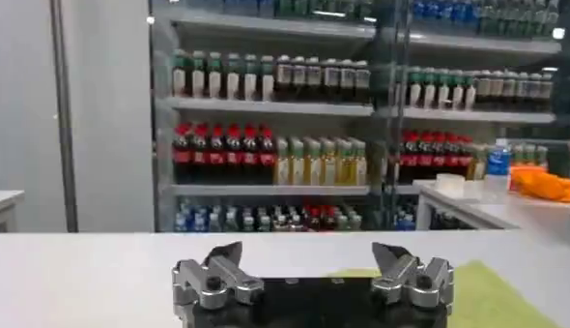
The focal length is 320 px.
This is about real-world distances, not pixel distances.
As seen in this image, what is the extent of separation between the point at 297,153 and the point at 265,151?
141 mm

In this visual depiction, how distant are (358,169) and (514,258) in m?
0.874

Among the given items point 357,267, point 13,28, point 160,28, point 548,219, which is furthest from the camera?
point 13,28

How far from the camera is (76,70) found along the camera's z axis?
1764mm

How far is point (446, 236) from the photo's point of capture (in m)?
0.700

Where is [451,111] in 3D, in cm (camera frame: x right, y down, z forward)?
(78.0, -24.4, 147.9)

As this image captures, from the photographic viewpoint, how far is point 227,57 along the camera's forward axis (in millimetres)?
1358

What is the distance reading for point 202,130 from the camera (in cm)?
143.6

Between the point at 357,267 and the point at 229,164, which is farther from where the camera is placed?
the point at 229,164

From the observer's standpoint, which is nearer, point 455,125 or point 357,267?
point 357,267

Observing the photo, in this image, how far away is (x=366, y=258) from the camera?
0.576 metres

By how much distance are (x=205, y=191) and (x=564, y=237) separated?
115.7cm

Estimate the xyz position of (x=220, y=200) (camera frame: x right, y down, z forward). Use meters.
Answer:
(-0.314, 0.180, 1.565)

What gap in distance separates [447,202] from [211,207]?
1.029m

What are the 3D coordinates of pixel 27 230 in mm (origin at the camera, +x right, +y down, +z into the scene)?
(-1479, 383, 1832)

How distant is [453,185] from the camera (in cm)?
117.7

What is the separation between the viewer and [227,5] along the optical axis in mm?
1334

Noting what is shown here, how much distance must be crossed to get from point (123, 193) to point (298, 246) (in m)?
1.586

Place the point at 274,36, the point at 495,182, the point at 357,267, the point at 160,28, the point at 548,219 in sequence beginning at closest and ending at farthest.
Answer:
1. the point at 357,267
2. the point at 548,219
3. the point at 495,182
4. the point at 160,28
5. the point at 274,36

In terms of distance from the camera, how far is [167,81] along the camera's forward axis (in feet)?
4.287

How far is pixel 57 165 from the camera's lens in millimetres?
1807

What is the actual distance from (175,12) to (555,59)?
1838mm

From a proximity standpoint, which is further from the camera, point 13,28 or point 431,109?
point 13,28
